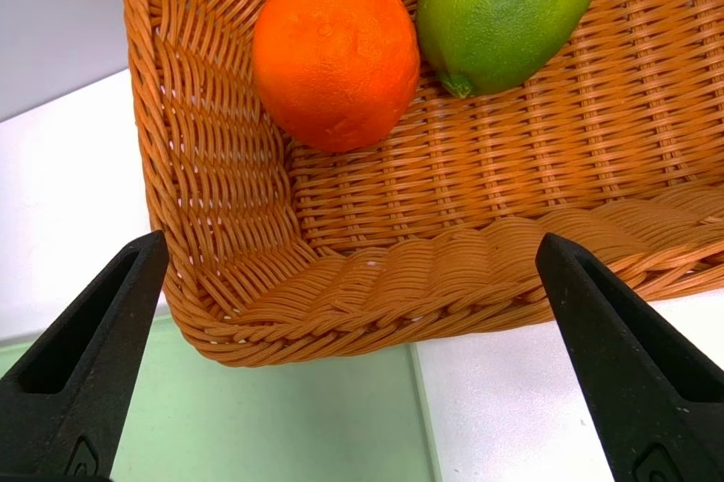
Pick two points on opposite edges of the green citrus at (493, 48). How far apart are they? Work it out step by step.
Actual size ≈ 5.4 cm
Edge pixels: (420, 48), (561, 48)
Size in the image = 561 - 420 = 141 px
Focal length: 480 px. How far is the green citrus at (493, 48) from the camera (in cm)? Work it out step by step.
Distance = focal length × actual size / size in the image = 480 × 5.4 / 141 = 18.4 cm
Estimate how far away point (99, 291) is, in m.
0.094
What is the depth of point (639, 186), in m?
0.208
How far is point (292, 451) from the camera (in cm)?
26.5
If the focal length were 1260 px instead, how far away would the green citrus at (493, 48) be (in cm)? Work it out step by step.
Distance = focal length × actual size / size in the image = 1260 × 5.4 / 141 = 48.3 cm
